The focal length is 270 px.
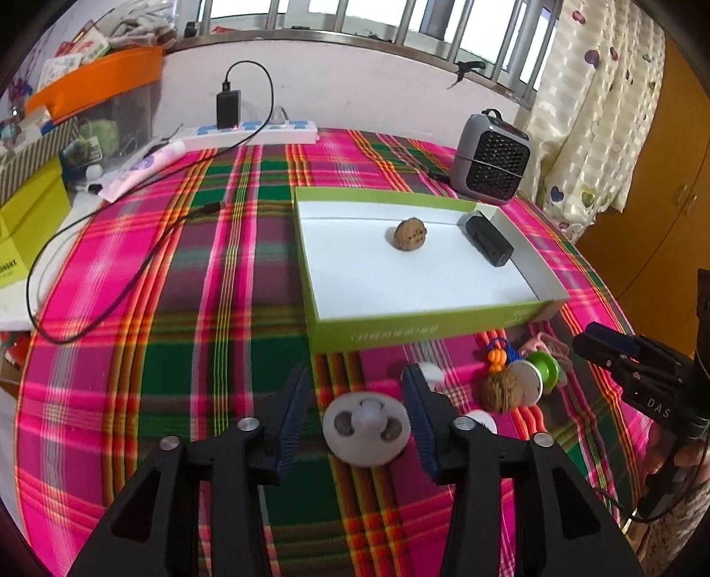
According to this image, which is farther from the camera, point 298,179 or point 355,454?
point 298,179

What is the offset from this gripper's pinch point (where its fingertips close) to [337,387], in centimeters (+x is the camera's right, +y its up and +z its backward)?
(-1.0, -1.5, -2.4)

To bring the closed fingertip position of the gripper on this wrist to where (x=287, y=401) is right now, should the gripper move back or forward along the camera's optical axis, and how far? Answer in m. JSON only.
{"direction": "back", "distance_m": 0.042}

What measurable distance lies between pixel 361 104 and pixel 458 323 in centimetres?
55.6

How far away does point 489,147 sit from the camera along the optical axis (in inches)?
11.74

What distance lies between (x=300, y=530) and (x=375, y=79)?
0.70 metres

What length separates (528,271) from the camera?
0.832ft

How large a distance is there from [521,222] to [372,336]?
0.36 m

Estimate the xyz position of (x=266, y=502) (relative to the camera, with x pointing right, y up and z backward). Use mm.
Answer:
(-45, -102, -106)

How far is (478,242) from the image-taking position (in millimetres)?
273

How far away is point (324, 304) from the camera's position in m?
0.19

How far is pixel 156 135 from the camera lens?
401mm

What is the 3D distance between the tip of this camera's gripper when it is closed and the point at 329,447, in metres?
0.04

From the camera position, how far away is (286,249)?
8.64 inches

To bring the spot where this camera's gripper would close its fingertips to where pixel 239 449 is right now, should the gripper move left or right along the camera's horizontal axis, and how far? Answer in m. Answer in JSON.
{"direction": "left", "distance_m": 0.032}

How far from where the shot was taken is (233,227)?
0.747ft

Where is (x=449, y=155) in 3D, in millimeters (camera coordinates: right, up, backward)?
(207, 321, -513)

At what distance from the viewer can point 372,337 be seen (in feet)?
0.53

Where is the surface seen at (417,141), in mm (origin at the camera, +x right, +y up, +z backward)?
(142, 365, -534)

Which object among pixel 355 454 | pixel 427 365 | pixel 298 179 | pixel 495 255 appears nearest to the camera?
pixel 355 454

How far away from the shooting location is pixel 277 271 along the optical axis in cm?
20.2

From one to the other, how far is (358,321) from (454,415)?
7.5 cm

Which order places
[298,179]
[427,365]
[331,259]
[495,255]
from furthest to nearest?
[298,179]
[495,255]
[331,259]
[427,365]

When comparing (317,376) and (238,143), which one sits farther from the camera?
(238,143)

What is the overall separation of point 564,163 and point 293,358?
0.88m

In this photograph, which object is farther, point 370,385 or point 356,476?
point 370,385

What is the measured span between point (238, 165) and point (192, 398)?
306 mm
